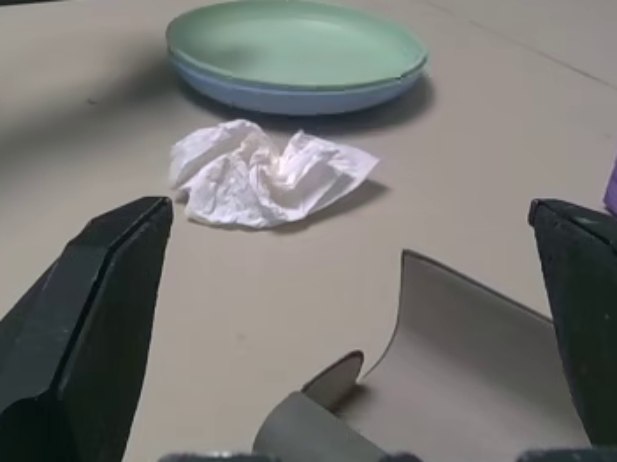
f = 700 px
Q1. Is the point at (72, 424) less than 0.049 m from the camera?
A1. No

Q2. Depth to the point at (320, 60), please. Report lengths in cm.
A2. 51.6 cm

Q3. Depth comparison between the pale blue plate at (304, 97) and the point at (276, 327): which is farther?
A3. The pale blue plate at (304, 97)

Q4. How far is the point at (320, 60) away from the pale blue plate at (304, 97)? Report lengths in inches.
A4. 4.3 in

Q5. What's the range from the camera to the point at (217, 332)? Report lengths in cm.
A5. 28.7 cm

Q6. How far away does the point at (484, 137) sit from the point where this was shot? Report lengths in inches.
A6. 17.9 in

